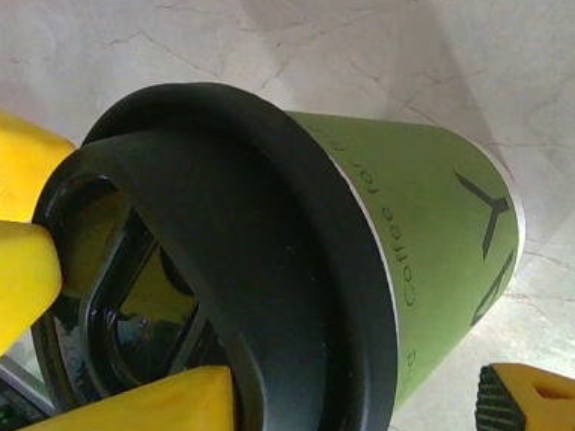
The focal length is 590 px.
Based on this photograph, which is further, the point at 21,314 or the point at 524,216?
the point at 524,216

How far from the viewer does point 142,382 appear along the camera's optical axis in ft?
0.384

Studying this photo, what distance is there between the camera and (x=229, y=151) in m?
0.101

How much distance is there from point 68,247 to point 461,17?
0.441 ft

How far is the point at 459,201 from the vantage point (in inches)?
5.43

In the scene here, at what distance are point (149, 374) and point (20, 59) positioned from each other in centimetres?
32.4

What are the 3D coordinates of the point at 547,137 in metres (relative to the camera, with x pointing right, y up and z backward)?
(0.078, 0.023, -0.170)

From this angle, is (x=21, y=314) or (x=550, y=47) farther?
(x=550, y=47)

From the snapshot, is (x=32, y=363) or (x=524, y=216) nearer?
(x=524, y=216)

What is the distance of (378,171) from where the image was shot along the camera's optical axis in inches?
4.60

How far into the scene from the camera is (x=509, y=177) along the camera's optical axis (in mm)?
178

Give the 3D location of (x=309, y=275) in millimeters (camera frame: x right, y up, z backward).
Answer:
(4, -9, -94)

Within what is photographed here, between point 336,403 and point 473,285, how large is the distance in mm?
56

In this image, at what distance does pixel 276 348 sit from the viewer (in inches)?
3.42

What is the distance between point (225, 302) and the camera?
8.5cm

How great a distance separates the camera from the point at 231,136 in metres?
0.104

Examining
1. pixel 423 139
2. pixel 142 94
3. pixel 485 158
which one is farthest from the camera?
pixel 485 158

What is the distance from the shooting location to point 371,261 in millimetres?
96

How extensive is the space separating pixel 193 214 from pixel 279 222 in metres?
0.014

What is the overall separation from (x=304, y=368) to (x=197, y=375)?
1.6 cm

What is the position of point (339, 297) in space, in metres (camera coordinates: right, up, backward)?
(0.008, -0.013, -0.092)

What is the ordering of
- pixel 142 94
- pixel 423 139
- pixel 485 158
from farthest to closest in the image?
pixel 485 158, pixel 423 139, pixel 142 94

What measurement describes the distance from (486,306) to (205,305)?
0.314 feet
